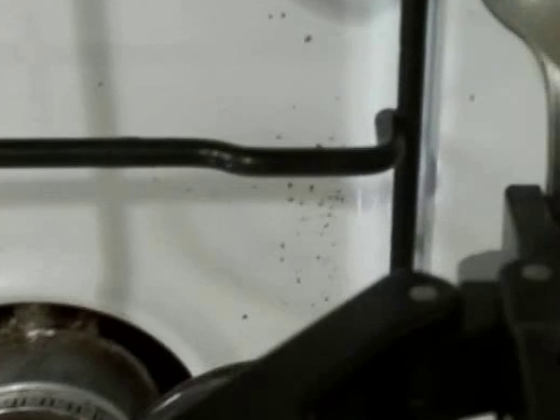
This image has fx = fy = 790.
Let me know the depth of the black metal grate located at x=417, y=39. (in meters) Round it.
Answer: 0.20m
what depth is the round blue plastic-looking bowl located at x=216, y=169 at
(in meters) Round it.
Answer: Round blue plastic-looking bowl not found
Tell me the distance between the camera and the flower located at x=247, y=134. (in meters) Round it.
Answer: No flower visible
